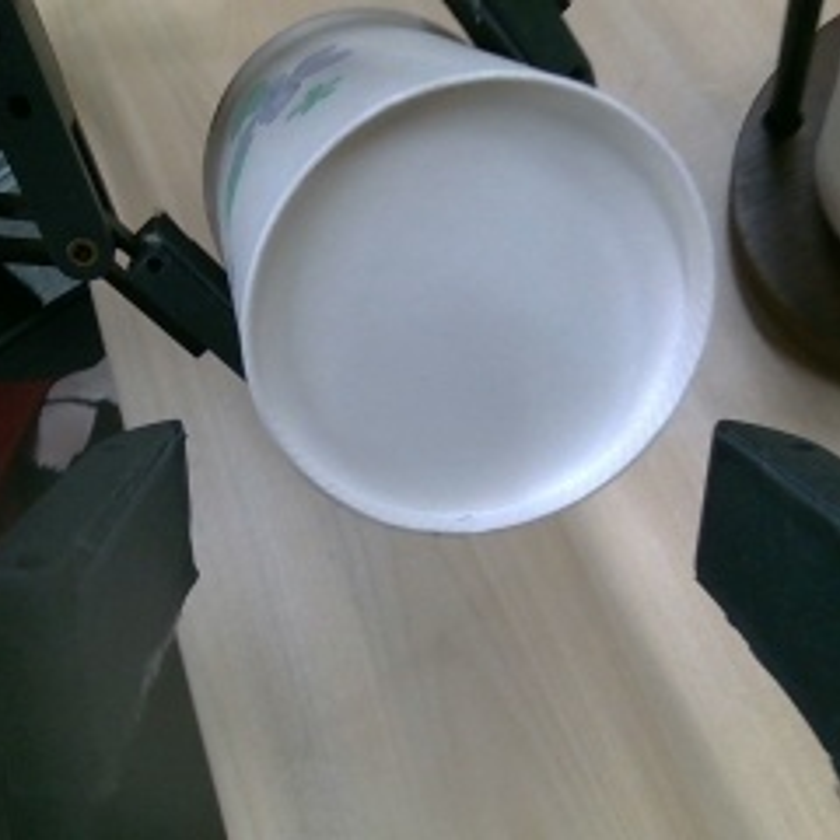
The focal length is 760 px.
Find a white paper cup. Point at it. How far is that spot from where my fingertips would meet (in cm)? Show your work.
Where the fingertips would meet: pixel (436, 463), depth ≈ 11.2 cm
White paper cup: pixel (456, 218), depth ≈ 8.2 cm
Ahead = object depth - fingertip depth = 8.2 - 11.2 = -3.0 cm
Right of the fingertips ≈ 0.0 cm
Down from the fingertips ≈ -2.8 cm
Distance = sqrt(ahead^2 + right^2 + down^2) = sqrt((-3.0)^2 + 0.0^2 + (-2.8)^2) = 4.1 cm
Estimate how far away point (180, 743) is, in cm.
21.1
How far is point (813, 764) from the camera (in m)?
0.153
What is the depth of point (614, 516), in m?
0.179
